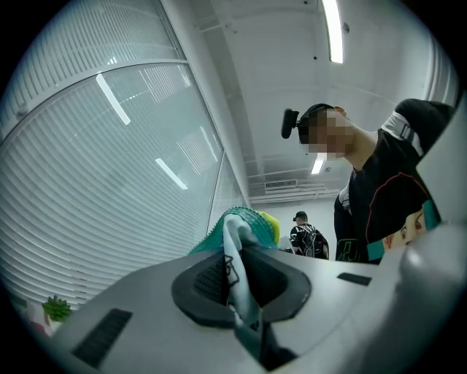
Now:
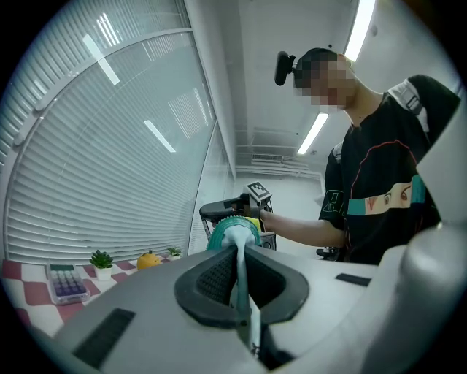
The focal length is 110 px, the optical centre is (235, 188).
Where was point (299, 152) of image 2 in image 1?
[313, 172]
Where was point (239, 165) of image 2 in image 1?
[253, 196]
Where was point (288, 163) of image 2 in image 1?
[304, 186]
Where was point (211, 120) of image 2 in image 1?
[220, 153]
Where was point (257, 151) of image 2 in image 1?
[270, 179]
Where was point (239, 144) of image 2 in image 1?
[250, 175]
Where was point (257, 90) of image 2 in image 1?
[259, 118]
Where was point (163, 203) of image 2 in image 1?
[161, 245]
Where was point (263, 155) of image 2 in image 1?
[276, 182]
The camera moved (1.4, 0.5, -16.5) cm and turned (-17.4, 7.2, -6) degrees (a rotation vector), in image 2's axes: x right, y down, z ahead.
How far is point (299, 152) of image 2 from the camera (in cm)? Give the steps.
Same point in image 1: (313, 172)
Lens distortion: too large to triangulate
Estimated depth ≈ 230.1 cm
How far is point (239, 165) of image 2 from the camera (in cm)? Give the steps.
Same point in image 1: (253, 196)
Lens distortion: small
With the camera's turn undone = (253, 196) rotated by (17.4, -7.2, 6) degrees = (240, 163)
Shift in y = 163 - 165 = -2 px, too small to triangulate
Estimated depth ≈ 324.1 cm
